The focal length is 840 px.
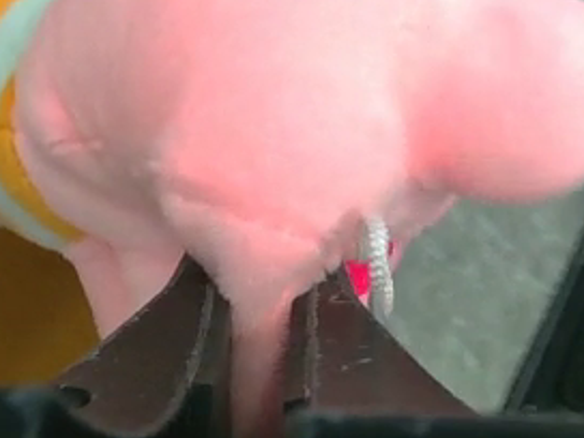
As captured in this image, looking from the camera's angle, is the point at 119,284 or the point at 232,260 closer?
the point at 232,260

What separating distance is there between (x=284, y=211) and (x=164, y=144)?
1.9cm

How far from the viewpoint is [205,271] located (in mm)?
118

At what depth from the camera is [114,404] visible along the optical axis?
0.246 feet

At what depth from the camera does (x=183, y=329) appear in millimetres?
97

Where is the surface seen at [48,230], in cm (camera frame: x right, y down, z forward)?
(-4.4, 0.2, 15.3)

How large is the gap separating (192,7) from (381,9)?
0.03m

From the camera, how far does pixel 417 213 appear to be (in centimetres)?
12.3

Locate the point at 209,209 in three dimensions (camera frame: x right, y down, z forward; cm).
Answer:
(-1.0, -0.1, 10.8)

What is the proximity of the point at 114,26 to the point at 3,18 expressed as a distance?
3.8 centimetres

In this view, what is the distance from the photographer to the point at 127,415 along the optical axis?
2.85 inches

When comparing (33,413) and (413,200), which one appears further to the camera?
(413,200)

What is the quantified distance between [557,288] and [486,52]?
0.51 m

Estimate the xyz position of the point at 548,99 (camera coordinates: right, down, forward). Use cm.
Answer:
(3.1, -1.5, 10.1)

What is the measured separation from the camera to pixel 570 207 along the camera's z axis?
0.62m

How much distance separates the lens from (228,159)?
10.5 cm

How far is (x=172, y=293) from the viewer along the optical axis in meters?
0.11

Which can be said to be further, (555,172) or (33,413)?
(555,172)

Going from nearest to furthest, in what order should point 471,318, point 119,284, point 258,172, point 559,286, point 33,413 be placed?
point 33,413
point 258,172
point 119,284
point 471,318
point 559,286

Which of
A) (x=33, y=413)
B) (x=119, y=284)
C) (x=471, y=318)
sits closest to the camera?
(x=33, y=413)

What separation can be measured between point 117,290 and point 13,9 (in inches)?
2.09

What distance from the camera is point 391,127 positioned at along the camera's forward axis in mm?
107
